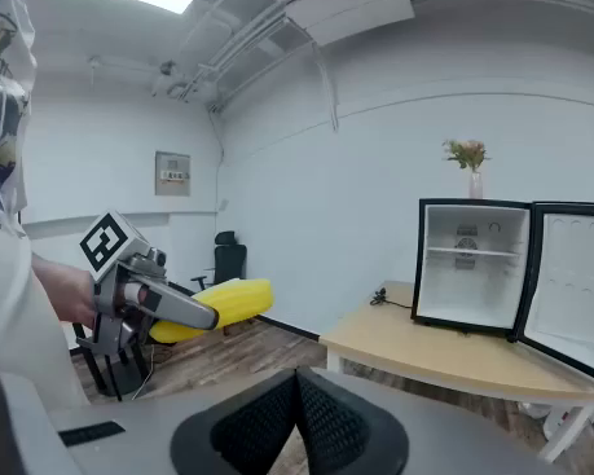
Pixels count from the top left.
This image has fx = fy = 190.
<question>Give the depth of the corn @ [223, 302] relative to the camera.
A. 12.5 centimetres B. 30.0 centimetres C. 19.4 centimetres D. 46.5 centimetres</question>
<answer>C</answer>
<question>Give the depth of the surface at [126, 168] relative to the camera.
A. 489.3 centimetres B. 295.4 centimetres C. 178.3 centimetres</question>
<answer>C</answer>
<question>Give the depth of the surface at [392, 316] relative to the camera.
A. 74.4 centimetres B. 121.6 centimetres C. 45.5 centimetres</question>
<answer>A</answer>
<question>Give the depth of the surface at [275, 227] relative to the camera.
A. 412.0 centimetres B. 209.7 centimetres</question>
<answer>B</answer>
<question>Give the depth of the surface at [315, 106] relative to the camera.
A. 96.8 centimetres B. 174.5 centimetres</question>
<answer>B</answer>
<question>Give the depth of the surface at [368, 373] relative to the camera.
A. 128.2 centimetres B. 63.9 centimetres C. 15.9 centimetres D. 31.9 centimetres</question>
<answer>A</answer>
